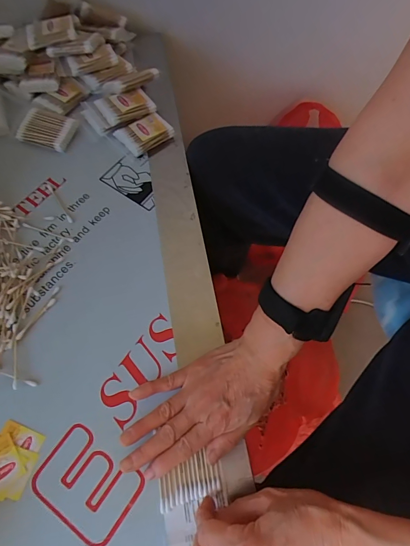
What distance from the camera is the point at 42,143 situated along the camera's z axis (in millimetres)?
502

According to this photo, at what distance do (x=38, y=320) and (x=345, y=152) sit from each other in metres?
0.35

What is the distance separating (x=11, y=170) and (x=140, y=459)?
40.0cm

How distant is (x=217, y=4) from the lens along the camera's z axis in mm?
589

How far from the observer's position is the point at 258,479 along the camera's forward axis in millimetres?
506

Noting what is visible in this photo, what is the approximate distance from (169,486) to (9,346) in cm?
22.0

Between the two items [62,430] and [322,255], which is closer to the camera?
[322,255]

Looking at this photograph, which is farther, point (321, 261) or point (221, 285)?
point (221, 285)

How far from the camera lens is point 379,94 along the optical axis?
222mm

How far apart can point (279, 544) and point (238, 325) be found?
47.1 centimetres

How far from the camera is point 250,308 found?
27.87 inches

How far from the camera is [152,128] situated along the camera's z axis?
0.51 metres

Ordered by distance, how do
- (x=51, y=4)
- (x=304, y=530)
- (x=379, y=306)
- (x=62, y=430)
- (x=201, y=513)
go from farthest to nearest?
(x=51, y=4)
(x=379, y=306)
(x=62, y=430)
(x=201, y=513)
(x=304, y=530)

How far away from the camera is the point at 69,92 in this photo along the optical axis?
539 millimetres

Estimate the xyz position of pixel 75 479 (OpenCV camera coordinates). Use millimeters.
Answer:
(-122, 195, 326)

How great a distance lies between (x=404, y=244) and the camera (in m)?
0.27

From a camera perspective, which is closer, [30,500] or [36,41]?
[30,500]

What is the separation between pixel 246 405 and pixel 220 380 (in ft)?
0.11

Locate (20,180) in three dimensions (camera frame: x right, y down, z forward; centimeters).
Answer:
(-24.8, -12.4, 46.3)

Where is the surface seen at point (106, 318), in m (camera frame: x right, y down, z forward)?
(-0.120, 0.055, 0.421)

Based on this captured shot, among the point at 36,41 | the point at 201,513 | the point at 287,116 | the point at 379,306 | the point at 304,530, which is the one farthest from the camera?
the point at 287,116

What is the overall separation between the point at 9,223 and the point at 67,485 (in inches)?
12.24

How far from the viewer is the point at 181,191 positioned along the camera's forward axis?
0.48 meters
